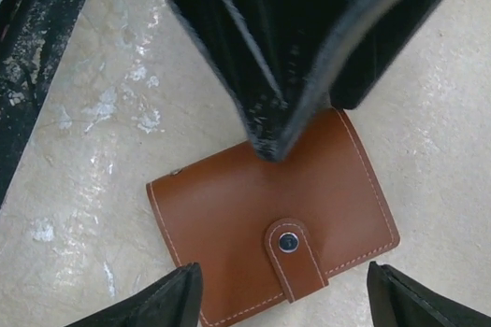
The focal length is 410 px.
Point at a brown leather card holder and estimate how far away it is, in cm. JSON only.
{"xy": [276, 223], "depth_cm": 19.0}
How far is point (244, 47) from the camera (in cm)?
13.3
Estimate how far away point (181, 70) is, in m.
0.212
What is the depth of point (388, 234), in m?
0.200
